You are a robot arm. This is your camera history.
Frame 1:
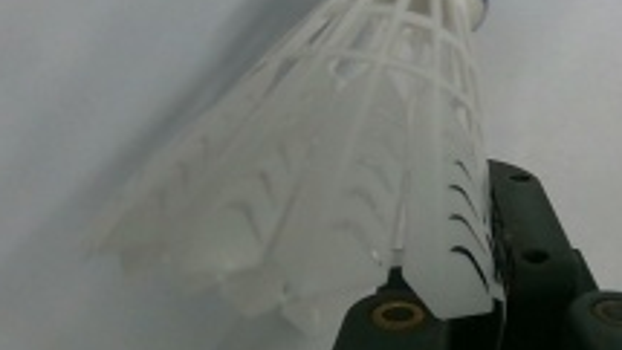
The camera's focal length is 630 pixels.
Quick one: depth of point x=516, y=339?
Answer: 7.6 centimeters
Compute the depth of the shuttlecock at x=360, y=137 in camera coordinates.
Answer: 10.1 centimeters
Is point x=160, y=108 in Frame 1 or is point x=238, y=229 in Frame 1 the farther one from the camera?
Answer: Point x=160, y=108 in Frame 1
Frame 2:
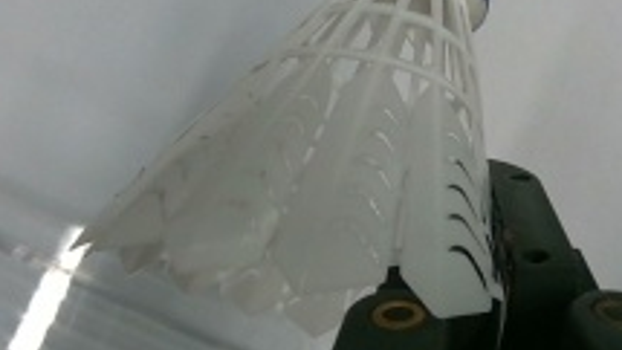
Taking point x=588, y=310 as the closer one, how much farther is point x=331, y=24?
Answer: 3.7 centimeters
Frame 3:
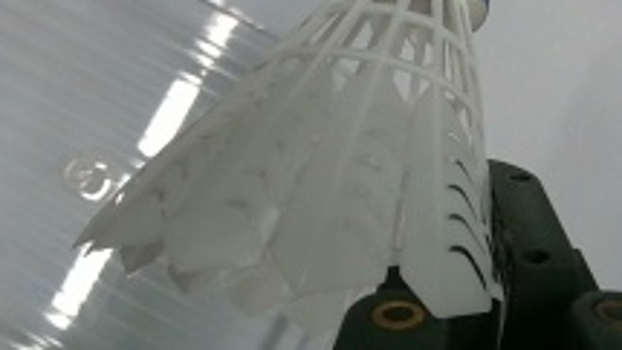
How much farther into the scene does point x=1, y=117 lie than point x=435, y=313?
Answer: 21.4 centimeters
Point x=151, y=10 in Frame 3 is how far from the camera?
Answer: 28.6 centimeters
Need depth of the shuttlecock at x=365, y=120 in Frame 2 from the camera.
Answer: 10.3 centimeters
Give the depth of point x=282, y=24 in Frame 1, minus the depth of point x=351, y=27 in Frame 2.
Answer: 4.8 centimeters
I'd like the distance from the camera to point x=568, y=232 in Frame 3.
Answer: 26.1 centimeters
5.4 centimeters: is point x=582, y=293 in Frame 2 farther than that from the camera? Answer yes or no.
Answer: Yes
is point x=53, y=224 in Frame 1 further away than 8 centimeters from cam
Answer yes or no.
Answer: Yes
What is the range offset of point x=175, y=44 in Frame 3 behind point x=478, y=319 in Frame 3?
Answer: 20.6 centimeters
